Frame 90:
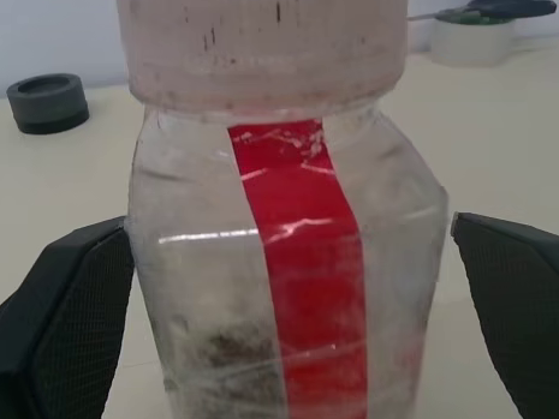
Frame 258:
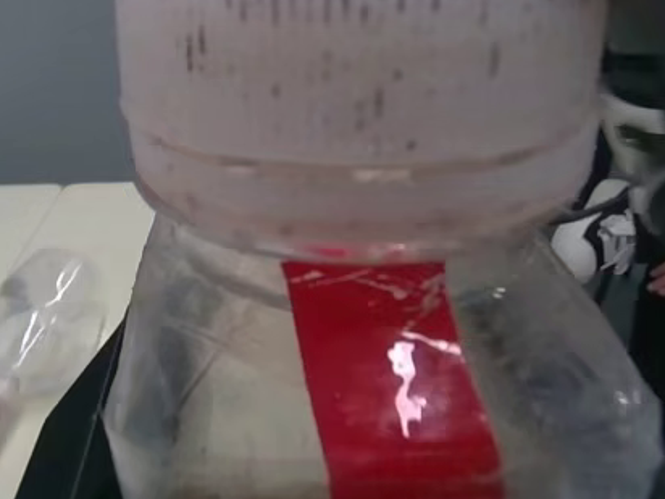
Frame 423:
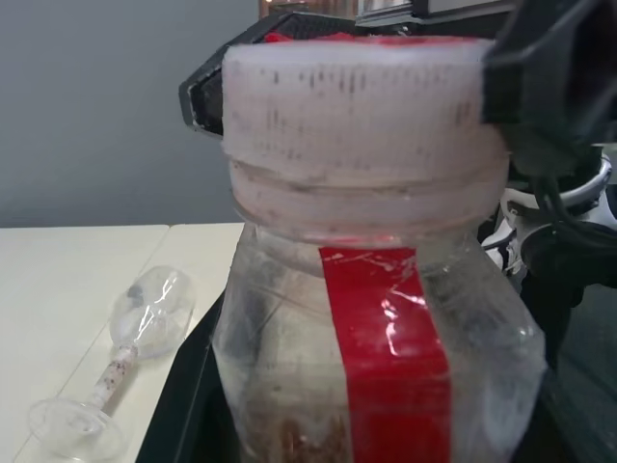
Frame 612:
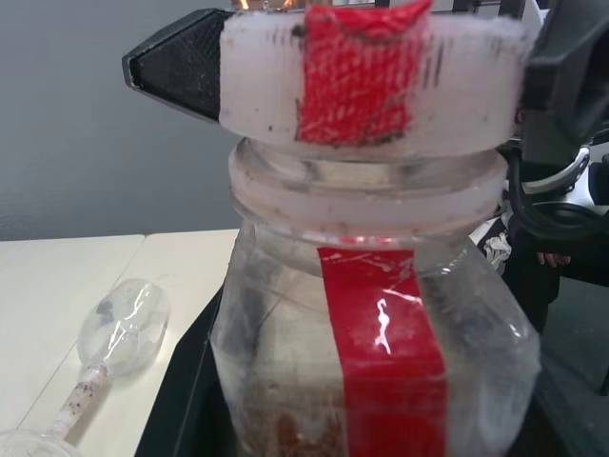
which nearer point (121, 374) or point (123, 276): Point (121, 374)
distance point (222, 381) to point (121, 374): 308 mm
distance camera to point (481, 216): 63 mm
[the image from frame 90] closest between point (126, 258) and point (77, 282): Point (77, 282)
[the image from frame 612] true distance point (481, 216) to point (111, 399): 355 mm
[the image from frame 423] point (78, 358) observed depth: 374 mm
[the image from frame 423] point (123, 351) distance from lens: 301 mm
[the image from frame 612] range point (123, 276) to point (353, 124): 515 mm
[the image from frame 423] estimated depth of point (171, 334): 341 mm
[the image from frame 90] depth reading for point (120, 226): 88 mm
